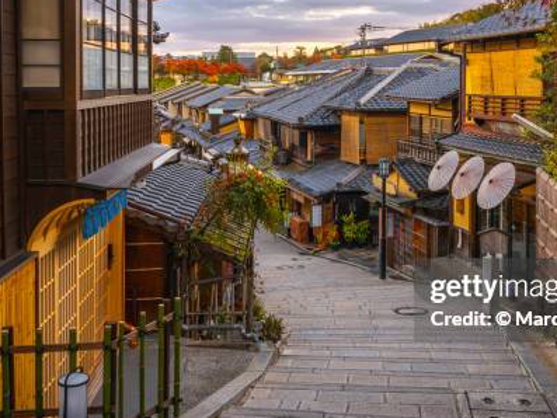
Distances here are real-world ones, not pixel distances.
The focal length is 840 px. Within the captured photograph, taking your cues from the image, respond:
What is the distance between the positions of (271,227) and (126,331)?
4093 mm

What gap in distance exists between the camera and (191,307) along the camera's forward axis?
17.0m

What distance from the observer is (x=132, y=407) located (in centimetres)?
1136

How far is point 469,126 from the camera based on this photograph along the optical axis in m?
29.8

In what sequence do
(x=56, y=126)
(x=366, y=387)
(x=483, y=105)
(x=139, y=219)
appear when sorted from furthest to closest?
1. (x=483, y=105)
2. (x=139, y=219)
3. (x=366, y=387)
4. (x=56, y=126)

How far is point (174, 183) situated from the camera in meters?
21.7

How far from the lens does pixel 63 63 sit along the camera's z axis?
9.67m

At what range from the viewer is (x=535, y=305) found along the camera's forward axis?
18.3 meters

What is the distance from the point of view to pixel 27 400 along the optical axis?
34.1ft

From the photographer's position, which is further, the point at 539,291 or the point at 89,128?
the point at 539,291

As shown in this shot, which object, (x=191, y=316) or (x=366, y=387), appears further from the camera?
(x=191, y=316)

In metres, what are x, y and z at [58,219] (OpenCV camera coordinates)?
(-2.60, 0.12, 10.18)

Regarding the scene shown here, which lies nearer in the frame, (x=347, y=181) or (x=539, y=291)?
(x=539, y=291)

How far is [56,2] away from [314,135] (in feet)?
117

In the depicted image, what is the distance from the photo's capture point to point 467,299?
22.8 m

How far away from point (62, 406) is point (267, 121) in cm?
4694

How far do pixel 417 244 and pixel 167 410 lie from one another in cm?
2266

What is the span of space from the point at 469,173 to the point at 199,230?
8.86 m

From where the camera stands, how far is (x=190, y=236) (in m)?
16.1

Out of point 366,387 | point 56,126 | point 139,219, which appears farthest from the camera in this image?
point 139,219

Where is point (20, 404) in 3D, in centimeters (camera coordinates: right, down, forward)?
(-301, 229, 1009)

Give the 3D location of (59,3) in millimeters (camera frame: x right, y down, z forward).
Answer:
(-2483, -2339, 9754)

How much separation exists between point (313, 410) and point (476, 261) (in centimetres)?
1653
